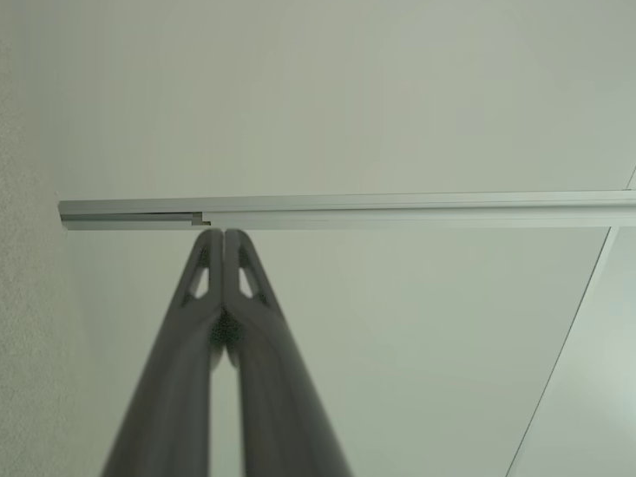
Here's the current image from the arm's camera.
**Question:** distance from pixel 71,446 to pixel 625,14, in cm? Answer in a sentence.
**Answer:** distance from pixel 71,446 to pixel 625,14 is roughly 85.3 centimetres

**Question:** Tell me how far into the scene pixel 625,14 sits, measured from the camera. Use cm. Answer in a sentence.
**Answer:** Pixel 625,14 sits 63.4 centimetres from the camera.

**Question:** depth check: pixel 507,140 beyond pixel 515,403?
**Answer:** No.

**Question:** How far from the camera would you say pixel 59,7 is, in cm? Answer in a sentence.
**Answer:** The scene depth at pixel 59,7 is 48.1 centimetres.

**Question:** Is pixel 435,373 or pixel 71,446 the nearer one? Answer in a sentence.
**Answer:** Weighing pixel 435,373 against pixel 71,446 for camera distance, the nearer is pixel 71,446.

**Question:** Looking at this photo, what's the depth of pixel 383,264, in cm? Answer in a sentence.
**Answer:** The camera's distance to pixel 383,264 comes out to 75.9 centimetres.

